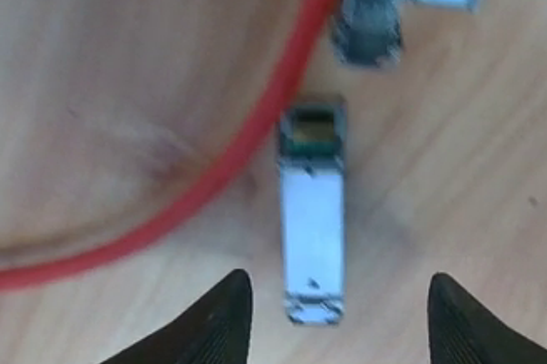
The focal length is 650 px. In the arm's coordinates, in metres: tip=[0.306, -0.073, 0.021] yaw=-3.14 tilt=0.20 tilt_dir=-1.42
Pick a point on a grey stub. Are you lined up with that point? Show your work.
Grey stub: pixel (312, 227)
Spot straight below the gripper: (340, 284)
Gap right in the image ~ -0.006 m
Gap up in the image ~ 0.017 m
Image right, in the arm's axes = (cos(yaw), sin(yaw)) = (cos(-3.14), sin(-3.14)) = (-1.000, -0.002)
Image up, in the arm's axes = (-sin(yaw), cos(yaw)) = (0.002, -1.000)
Move = gap right * image right + gap up * image up = -0.006 * (-1.000, -0.002) + 0.017 * (0.002, -1.000) = (0.006, -0.017) m
New position = tip + move = (0.306, -0.073) + (0.006, -0.017) = (0.312, -0.090) m
Distance to move = sqrt(0.006**2 + (-0.017)**2) = 0.018 m
Lined up (within 0.02 m)? 0.018 < 0.02, so yes
